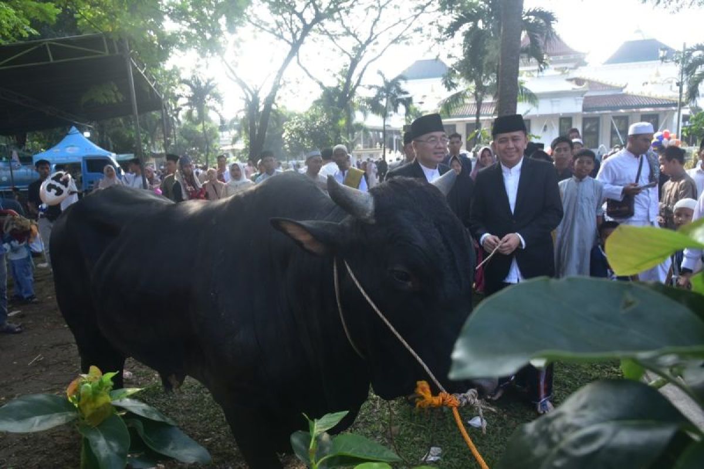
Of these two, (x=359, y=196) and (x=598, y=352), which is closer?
(x=598, y=352)

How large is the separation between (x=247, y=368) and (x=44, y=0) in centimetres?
935

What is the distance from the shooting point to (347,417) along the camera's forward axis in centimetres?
277

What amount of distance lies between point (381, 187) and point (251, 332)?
0.98 m

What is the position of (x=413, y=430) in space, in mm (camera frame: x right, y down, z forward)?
(468, 1494, 4059)

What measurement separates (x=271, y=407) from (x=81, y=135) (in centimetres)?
2180

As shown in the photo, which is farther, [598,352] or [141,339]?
[141,339]

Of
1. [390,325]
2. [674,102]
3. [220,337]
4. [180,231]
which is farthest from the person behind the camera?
[674,102]

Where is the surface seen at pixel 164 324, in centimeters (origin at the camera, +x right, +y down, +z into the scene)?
(-110, 53, 312)

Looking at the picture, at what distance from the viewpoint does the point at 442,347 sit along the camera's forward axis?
216 centimetres

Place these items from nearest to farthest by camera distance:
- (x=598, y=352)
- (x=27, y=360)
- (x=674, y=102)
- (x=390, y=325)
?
(x=598, y=352)
(x=390, y=325)
(x=27, y=360)
(x=674, y=102)

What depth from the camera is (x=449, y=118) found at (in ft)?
130

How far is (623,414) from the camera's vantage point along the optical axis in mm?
542

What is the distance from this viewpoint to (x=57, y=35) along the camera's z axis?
17.3 m

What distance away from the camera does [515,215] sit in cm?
428

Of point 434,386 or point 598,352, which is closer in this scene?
point 598,352

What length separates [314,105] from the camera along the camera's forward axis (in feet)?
106

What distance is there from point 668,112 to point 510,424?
42717 mm

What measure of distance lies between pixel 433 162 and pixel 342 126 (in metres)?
31.7

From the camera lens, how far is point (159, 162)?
148 feet

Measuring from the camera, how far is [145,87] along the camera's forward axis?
10.3 metres

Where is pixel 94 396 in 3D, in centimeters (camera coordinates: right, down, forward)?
(-71, 44, 146)

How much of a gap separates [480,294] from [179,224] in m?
4.75
